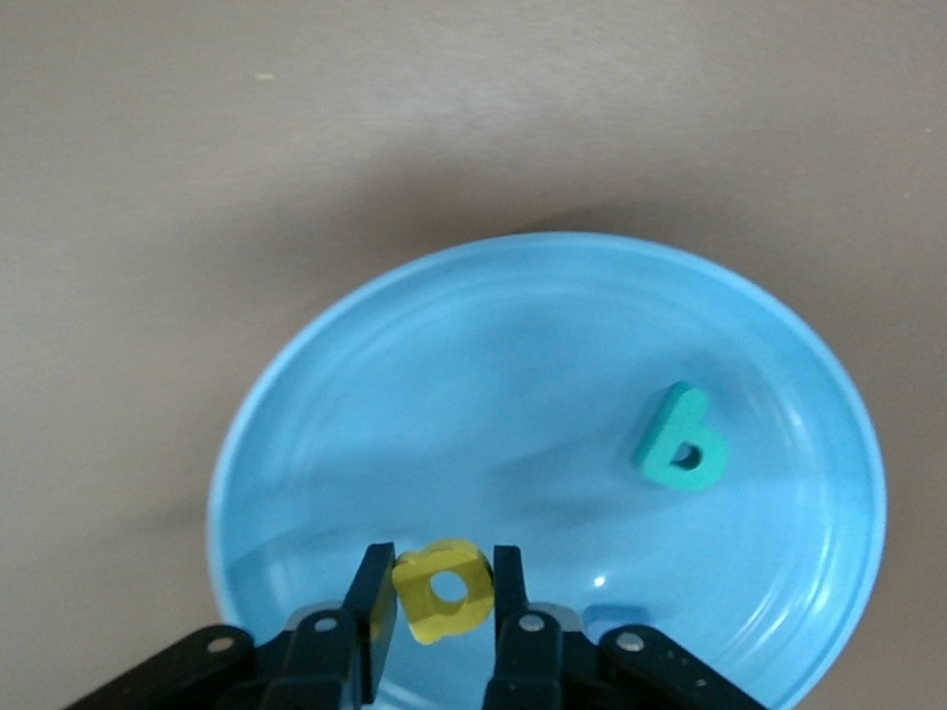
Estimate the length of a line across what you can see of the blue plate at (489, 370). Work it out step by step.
True size ≈ 18.5 cm
Edge pixels: (239, 413), (886, 498)
Size in the image = √((886 - 239)² + (498 - 413)²) = 653 px
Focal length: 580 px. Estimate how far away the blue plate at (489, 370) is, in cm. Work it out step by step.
Distance = focal length × true size / size in the image = 580 × 18.5 / 653 = 16.4 cm
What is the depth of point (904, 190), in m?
0.162
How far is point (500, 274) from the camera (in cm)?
15.5
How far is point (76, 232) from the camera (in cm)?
16.3
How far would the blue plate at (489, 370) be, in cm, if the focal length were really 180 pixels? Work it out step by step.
Distance = focal length × true size / size in the image = 180 × 18.5 / 653 = 5.1 cm
